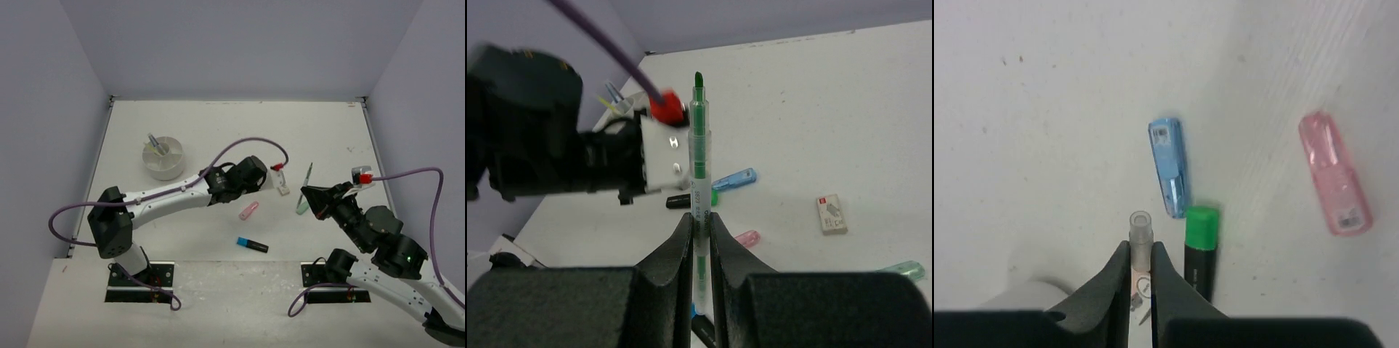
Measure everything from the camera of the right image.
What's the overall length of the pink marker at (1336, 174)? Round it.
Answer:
3 in
